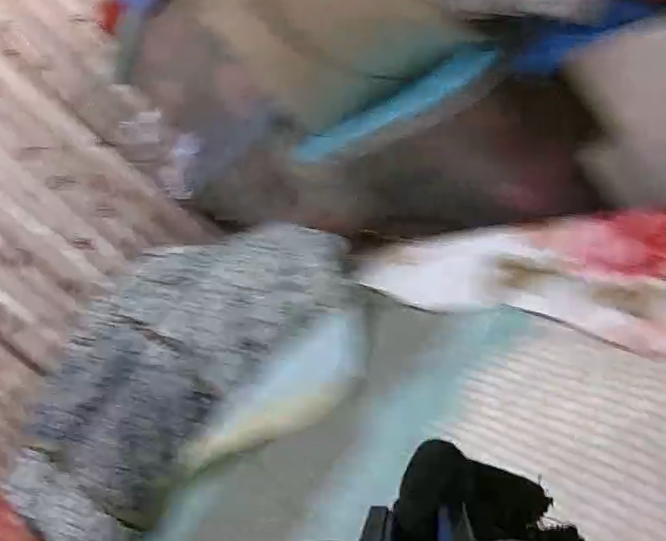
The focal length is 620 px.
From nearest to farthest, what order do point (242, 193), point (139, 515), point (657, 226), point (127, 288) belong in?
point (657, 226), point (139, 515), point (127, 288), point (242, 193)

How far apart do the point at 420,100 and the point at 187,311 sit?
0.388m

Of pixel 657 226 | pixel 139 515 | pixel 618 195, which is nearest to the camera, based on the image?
pixel 657 226

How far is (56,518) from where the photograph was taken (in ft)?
2.218

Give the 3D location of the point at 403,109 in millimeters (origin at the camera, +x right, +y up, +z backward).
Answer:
(66, 160, -608)

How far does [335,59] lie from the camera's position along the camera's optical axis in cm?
64.1

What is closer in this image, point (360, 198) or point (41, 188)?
point (360, 198)

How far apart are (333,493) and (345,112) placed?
1.433 ft

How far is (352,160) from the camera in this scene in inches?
30.08

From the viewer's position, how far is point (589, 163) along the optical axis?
54.8 cm

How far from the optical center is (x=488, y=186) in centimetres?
62.2

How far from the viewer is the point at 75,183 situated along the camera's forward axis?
130.2 cm

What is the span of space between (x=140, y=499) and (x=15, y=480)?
182mm

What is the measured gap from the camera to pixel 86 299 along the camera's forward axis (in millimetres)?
1305

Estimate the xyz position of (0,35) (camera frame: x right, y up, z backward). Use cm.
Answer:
(-76.4, 55.8, -123.2)

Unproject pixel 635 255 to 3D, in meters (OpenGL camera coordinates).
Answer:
(0.190, 0.014, -0.368)

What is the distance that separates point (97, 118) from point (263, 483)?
104.5 centimetres

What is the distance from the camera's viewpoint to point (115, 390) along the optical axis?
30.25 inches

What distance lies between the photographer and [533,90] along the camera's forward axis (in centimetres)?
53.3

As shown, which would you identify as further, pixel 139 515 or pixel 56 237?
pixel 56 237

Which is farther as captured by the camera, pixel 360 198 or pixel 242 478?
pixel 360 198

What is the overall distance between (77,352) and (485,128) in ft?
2.100

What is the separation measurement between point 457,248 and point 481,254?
4.6 cm
